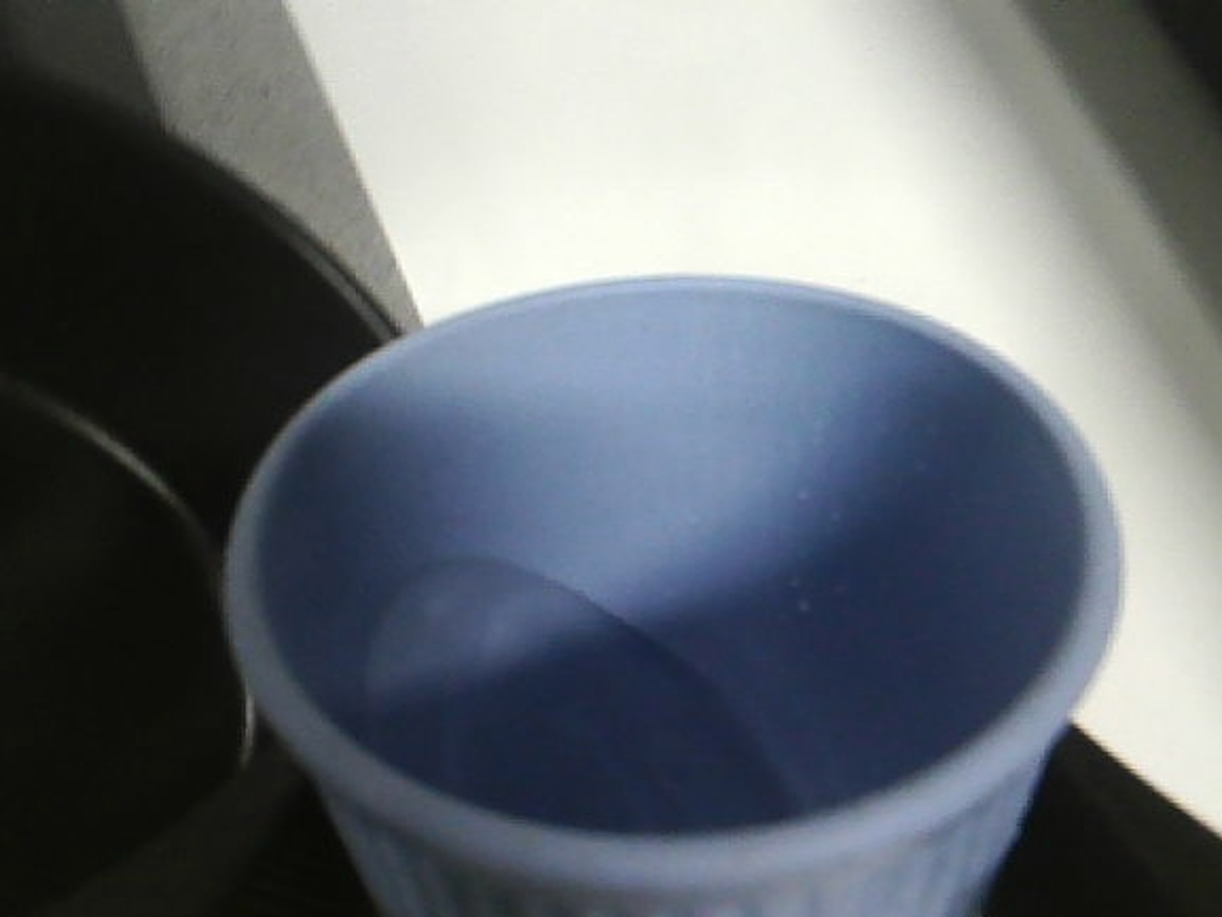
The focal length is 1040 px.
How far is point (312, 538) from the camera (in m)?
0.094
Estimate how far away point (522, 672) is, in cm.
12.5
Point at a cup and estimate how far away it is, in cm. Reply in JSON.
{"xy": [670, 613], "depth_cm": 13.6}
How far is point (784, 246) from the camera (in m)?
0.371
